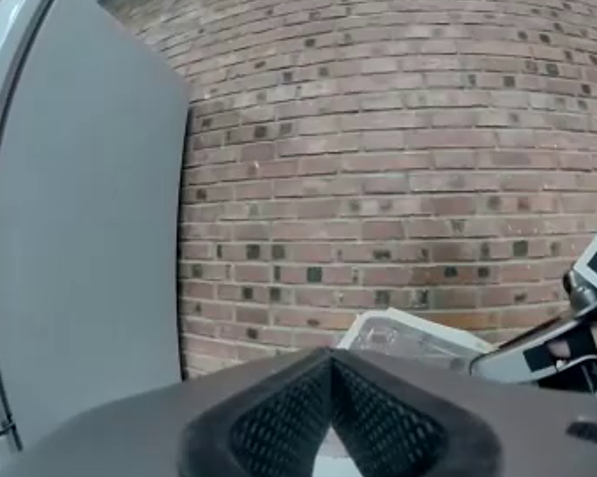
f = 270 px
What's the distance from my viewpoint to point (474,287)? [mm] Roughly is fine.
579 mm
Point (119,193) closer than point (202,387)? Return a boolean.
False
what depth is point (396,154) at
[mm] Roughly is fine.
640 mm
Depth estimate for point (126,292), please. [mm] Roughly is fine.
580 mm
Is point (442,320) more distant from the camera than 800 mm? Return a boolean.
False
I'm checking: point (468,112) further than 900 mm from the camera? Return a boolean.
False
